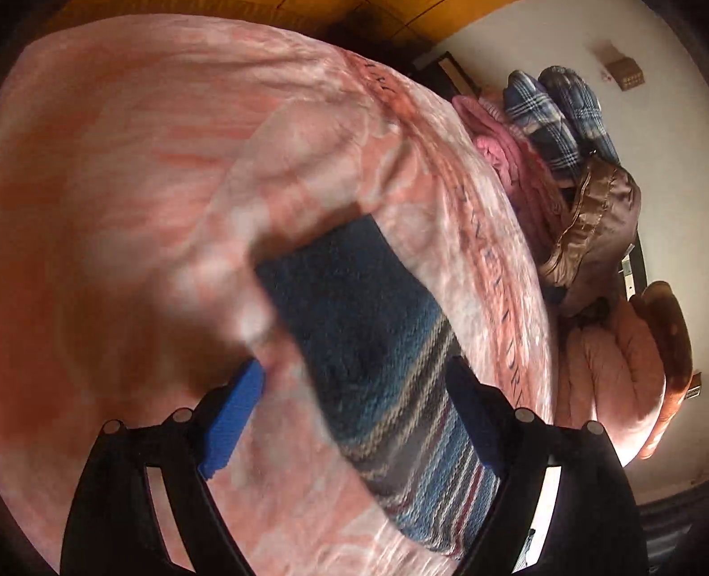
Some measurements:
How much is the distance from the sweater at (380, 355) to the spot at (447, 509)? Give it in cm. Just about 17.8cm.
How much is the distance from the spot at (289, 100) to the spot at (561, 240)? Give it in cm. Just about 58.6cm.
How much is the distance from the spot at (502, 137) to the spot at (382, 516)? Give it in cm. Just about 72.9cm.
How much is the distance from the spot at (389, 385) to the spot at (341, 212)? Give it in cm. Just about 12.7cm.
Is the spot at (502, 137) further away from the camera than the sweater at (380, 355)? Yes.
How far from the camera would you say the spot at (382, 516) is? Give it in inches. Its depth is about 5.8in.
